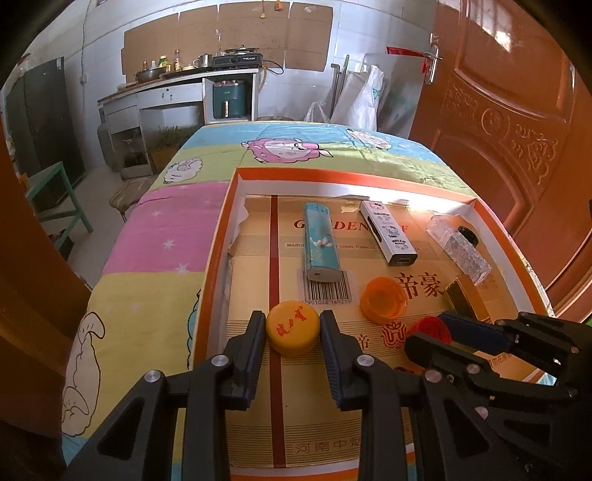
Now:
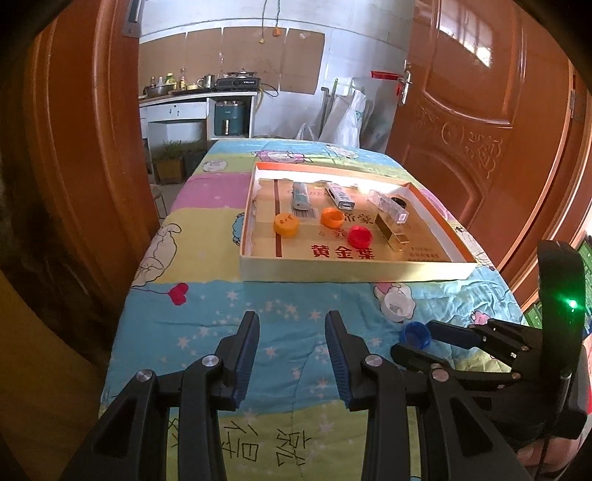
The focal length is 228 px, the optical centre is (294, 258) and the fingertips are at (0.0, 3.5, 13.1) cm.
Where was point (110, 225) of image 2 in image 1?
out of view
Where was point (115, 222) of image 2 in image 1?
out of view
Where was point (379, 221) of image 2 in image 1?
[453, 289]
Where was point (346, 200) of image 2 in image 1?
[404, 251]
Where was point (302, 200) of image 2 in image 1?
[323, 260]
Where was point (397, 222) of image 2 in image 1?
[474, 284]
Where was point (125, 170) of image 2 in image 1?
out of view
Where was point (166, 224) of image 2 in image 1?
[87, 312]
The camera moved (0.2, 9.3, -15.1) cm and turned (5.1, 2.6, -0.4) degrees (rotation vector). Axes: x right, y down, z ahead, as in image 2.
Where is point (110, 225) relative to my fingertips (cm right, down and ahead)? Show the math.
In image 1: out of view, so can't triangulate
Depth by eye: about 16.3 cm
Right of the camera: about -17.5 cm
Down from the camera: about -3.2 cm
Offset = (right, down, depth) - fingertips = (-17.5, -3.2, 16.3) - (0.0, 3.5, 13.1) = (-17.5, -6.7, 3.2) cm
Between the fingers? no
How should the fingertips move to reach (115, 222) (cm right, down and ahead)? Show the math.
In image 1: out of view, so can't triangulate
Depth by eye: about 17.1 cm
Right of the camera: about -17.5 cm
Down from the camera: about -3.6 cm
Offset = (right, down, depth) - fingertips = (-17.5, -3.6, 17.1) - (0.0, 3.5, 13.1) = (-17.5, -7.1, 4.0) cm
Between the fingers? no
